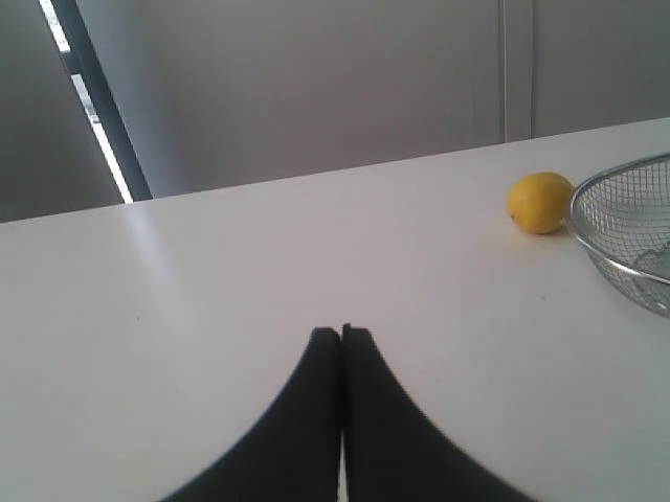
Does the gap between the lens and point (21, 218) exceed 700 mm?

Yes

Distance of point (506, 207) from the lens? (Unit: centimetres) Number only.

54.9

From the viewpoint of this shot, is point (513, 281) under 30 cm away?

No

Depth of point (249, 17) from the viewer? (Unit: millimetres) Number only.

820

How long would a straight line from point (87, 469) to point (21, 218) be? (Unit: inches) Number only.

29.6

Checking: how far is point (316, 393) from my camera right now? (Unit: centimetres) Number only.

8.6

